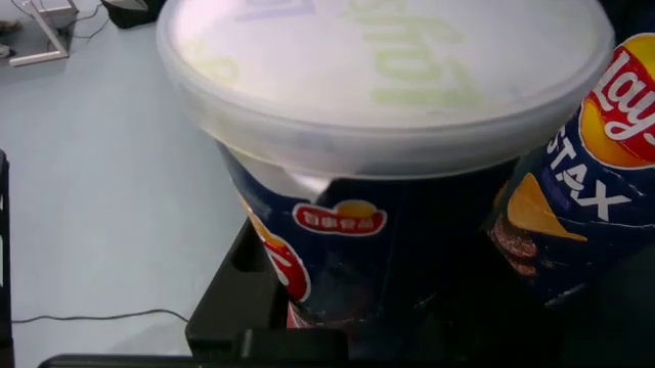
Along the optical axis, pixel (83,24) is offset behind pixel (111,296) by 1.06 m.
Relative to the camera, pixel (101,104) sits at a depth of 1.68 m.
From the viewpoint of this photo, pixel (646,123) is 0.12 m away.
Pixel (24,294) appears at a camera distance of 1.17 m.
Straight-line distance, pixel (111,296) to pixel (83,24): 1.99 m.
